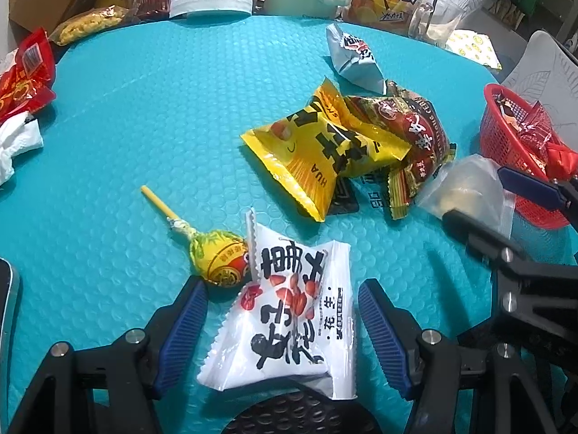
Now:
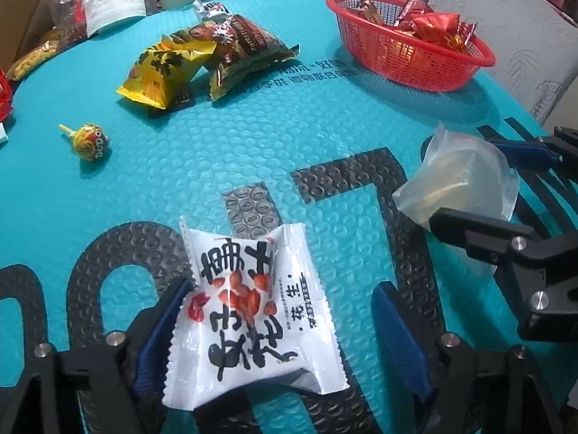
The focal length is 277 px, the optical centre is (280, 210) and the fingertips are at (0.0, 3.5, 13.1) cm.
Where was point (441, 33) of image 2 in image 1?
[565, 173]
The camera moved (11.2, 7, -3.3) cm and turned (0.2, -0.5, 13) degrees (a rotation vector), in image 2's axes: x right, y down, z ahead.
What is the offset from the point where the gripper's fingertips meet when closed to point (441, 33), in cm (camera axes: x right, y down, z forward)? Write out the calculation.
In image 1: (565, 173)
Lens distortion: too large to triangulate
Depth by eye ≈ 18.7 cm
Right of the camera ≈ 15.0 cm
Down from the camera ≈ -16.6 cm
From the fingertips = (right, down, depth) - fingertips = (15.0, -16.6, 18.7) - (0.0, 3.5, 13.1) = (15.0, -20.1, 5.6) cm
Between the fingers? no
